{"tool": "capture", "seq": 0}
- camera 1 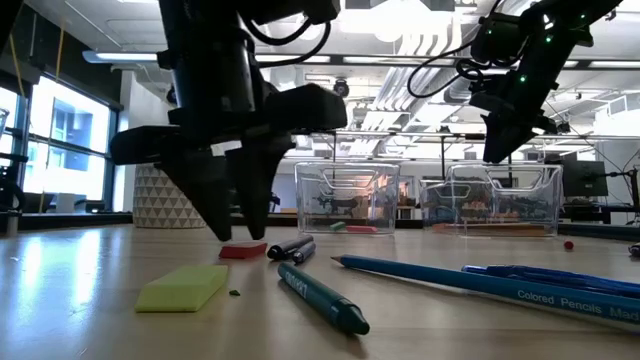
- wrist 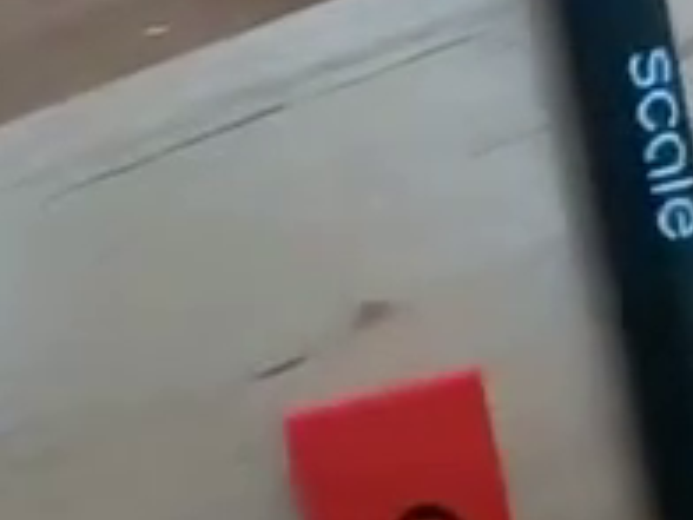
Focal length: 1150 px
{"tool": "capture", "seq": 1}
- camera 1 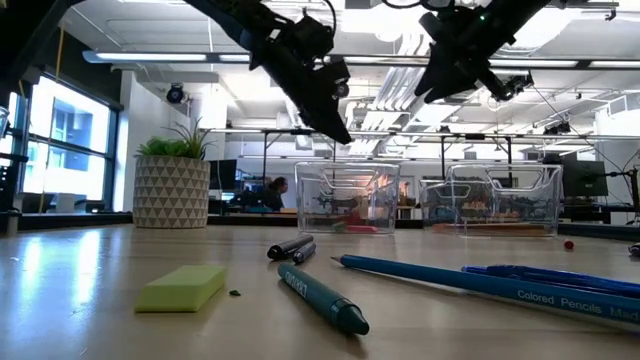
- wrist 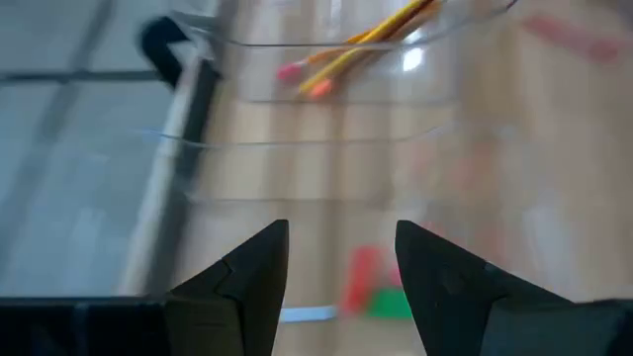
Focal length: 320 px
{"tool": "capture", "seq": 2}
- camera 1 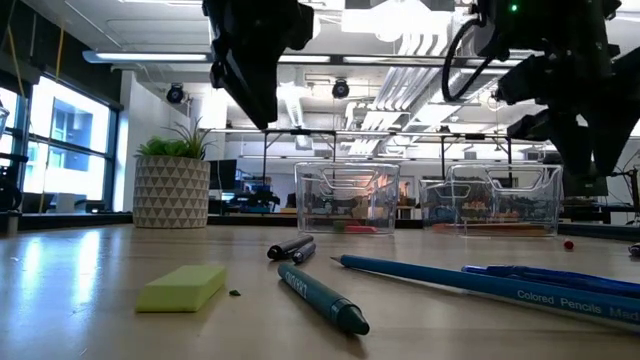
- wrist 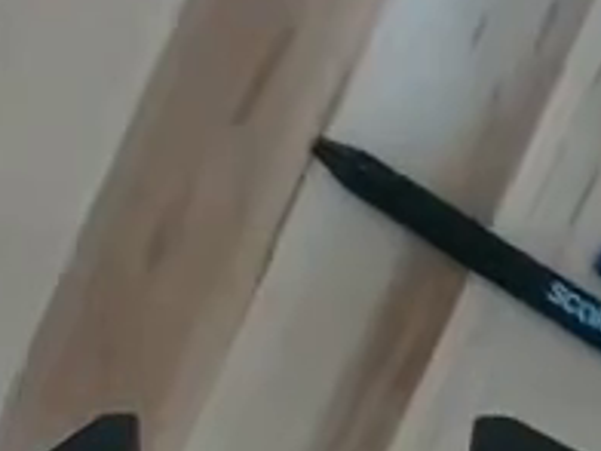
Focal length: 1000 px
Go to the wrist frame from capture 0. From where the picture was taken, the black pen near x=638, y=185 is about 114 millimeters away.
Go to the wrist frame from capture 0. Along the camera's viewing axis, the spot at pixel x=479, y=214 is 116 millimeters out.
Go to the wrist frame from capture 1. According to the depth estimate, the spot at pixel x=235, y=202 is 280 millimeters from the camera.
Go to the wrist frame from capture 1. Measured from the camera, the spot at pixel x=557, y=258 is 232 millimeters away.
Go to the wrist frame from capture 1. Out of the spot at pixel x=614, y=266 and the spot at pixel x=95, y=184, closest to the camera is the spot at pixel x=614, y=266.
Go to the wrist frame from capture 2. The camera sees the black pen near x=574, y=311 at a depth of 230 millimeters.
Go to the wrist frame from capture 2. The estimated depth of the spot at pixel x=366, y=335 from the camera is 233 millimeters.
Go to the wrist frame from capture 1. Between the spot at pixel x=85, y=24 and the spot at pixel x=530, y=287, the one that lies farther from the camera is the spot at pixel x=85, y=24.
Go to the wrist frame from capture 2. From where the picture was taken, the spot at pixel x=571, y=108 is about 238 millimeters away.
